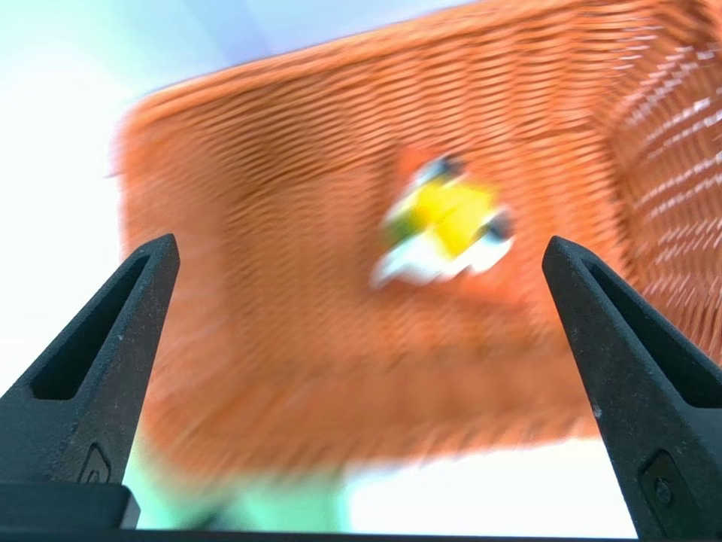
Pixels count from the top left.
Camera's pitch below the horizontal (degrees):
77
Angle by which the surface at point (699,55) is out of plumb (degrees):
15
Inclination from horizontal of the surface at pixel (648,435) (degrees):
83
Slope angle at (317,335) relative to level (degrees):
4
